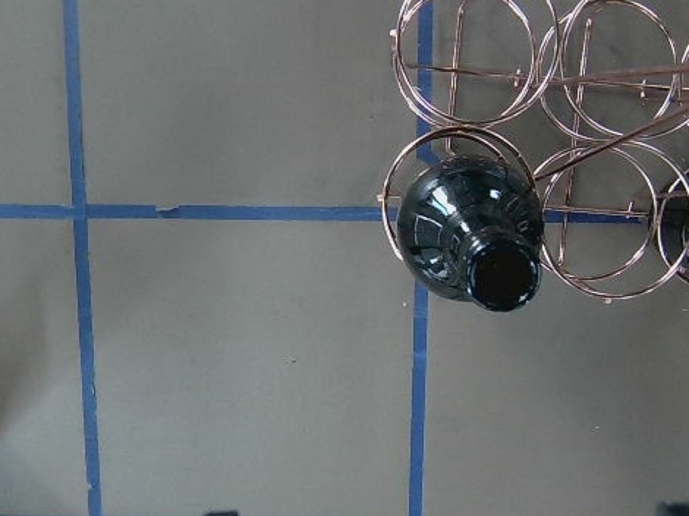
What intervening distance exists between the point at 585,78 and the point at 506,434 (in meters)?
0.262

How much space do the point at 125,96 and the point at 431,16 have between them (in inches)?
8.56

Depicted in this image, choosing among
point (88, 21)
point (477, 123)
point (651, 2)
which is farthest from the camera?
point (88, 21)

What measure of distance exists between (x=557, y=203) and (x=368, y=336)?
166 millimetres

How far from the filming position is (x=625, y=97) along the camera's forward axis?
456 mm

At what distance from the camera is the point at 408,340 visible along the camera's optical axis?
492mm

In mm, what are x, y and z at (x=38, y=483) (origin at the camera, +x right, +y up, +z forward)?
(-231, -171, 529)

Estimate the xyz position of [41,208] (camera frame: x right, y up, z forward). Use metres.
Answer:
(-0.213, 0.035, 0.498)

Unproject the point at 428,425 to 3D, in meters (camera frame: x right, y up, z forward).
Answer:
(0.063, -0.125, 0.499)

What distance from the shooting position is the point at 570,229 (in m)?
0.471

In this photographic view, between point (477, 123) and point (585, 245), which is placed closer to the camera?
point (477, 123)

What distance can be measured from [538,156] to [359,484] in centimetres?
27.6

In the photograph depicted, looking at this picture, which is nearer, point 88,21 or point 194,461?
point 88,21

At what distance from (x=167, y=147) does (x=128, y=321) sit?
0.130 m

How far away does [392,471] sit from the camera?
507 millimetres

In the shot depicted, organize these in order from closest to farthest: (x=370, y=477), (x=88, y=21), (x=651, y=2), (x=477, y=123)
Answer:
(x=477, y=123)
(x=651, y=2)
(x=88, y=21)
(x=370, y=477)

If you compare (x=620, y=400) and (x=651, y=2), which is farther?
(x=620, y=400)

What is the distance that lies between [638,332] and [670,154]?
129 mm

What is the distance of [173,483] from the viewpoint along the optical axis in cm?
52.1

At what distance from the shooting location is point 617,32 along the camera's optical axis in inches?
17.77

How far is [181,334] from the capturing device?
504 mm

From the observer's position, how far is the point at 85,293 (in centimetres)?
50.5

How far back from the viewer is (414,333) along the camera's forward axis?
1.609ft
